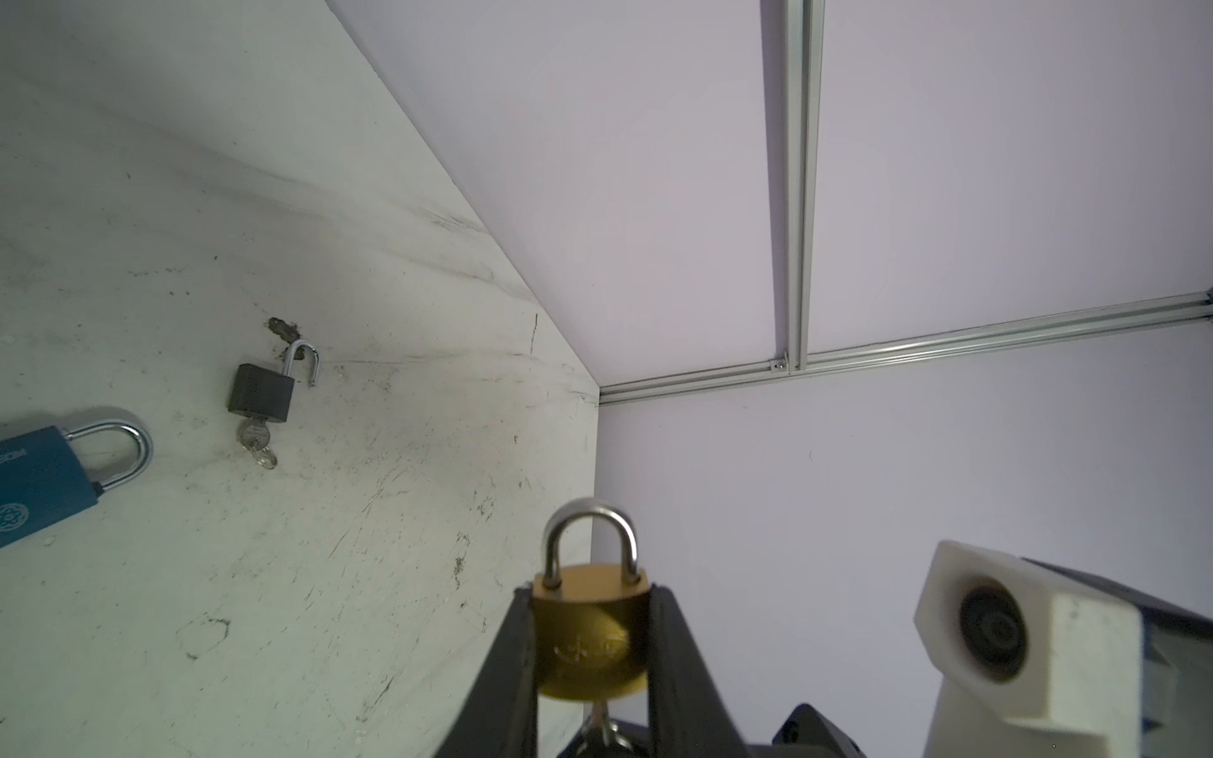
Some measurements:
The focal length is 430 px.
If the photo is flipped horizontally, on which side of the black padlock seen at (263, 388) would the brass padlock seen at (591, 598) appear: left or right?

left

If this were one lens of a stereo pair, which would show the smaller disparity between left and right images: the brass padlock seen at (591, 598) or the black padlock seen at (263, 388)?

the black padlock

Would shifting the black padlock seen at (263, 388) a little to the right in the picture bring it closer to the brass padlock seen at (591, 598) there?

yes

